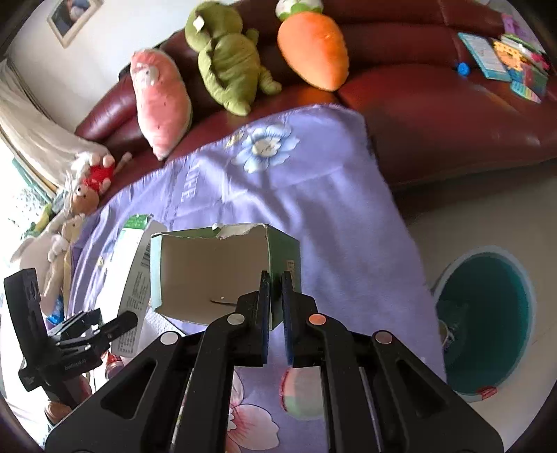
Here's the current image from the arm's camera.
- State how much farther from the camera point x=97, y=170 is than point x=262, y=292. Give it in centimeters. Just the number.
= 68.1
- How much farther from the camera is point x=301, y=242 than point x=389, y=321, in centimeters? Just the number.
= 8.1
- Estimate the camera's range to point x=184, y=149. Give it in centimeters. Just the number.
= 69.6
